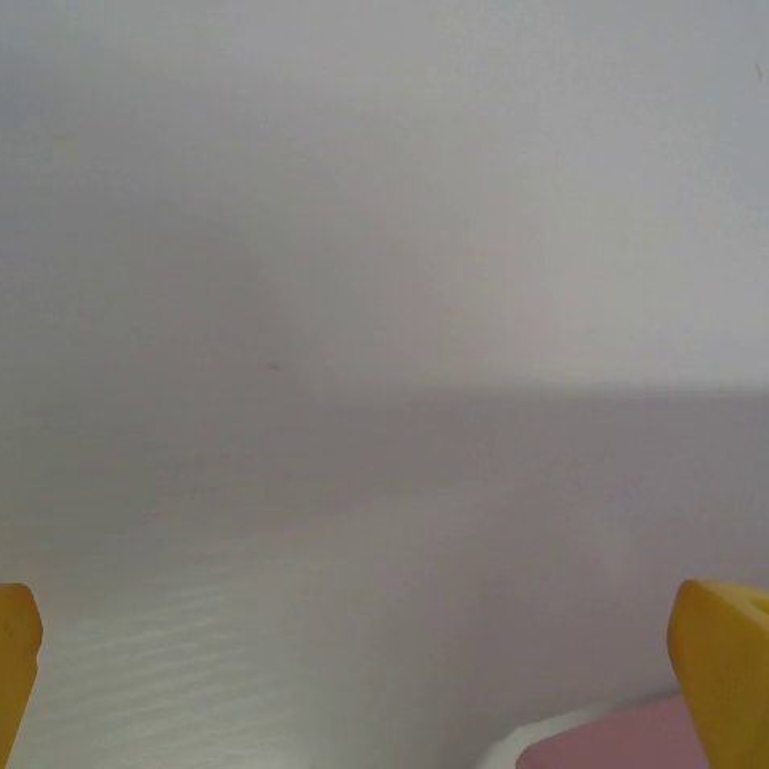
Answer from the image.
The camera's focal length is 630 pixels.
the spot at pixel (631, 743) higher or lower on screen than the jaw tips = lower
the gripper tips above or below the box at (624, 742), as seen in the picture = above
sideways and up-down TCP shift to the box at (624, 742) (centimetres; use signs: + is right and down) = (7.4, 8.2)
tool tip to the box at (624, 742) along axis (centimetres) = 3.7
